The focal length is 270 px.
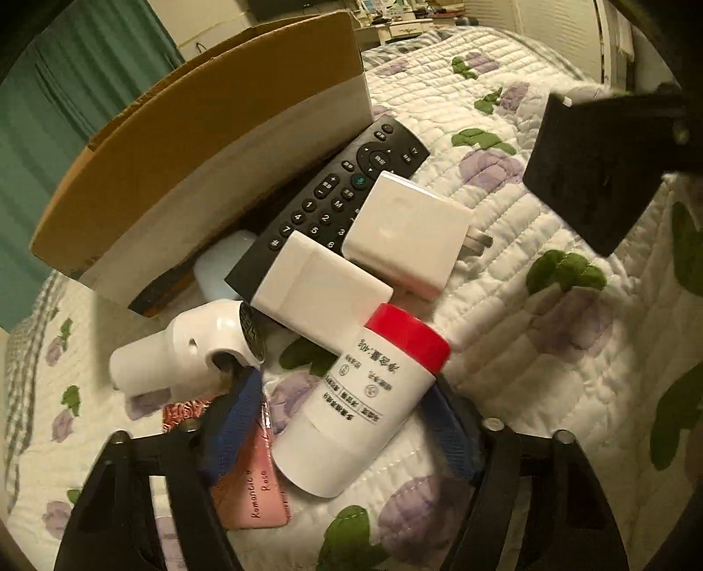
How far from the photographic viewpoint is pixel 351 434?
8.1cm

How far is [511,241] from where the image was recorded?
0.388ft

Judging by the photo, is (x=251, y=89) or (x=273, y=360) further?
(x=273, y=360)

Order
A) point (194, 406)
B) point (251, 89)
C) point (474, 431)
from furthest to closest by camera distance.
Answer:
point (194, 406) > point (251, 89) > point (474, 431)

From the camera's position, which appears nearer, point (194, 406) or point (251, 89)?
point (251, 89)

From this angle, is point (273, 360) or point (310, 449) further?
point (273, 360)

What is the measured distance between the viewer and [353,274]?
115mm

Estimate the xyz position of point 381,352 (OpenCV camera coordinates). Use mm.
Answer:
(13, 17, 88)

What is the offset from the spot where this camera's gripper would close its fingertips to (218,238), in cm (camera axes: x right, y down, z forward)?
(-7.2, -7.2, 1.6)

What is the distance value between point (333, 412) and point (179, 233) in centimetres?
12.0

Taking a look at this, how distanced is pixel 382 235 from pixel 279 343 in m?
0.076

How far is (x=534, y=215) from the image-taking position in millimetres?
119

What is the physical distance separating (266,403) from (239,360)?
2.7cm

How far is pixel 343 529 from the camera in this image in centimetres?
7.9

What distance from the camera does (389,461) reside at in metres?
0.094

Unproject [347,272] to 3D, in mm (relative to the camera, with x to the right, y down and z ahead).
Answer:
(3, -12, 115)

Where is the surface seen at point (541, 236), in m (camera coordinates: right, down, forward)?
(0.109, -0.035, 0.114)

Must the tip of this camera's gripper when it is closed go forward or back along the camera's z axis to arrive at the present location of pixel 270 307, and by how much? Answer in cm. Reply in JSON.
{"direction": "back", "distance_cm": 1.9}

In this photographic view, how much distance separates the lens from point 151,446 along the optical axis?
0.062m

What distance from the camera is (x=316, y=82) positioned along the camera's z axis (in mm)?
103

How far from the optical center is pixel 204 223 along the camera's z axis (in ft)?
0.430

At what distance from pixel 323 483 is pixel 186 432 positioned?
51 millimetres

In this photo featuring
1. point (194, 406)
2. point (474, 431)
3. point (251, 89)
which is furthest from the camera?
point (194, 406)

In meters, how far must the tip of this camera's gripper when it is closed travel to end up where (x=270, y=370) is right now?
0.036

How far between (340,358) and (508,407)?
71 mm

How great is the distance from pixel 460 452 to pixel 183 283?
0.575ft

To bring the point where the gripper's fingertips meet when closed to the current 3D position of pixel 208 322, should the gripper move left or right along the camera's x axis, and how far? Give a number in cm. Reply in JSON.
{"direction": "left", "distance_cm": 6.0}
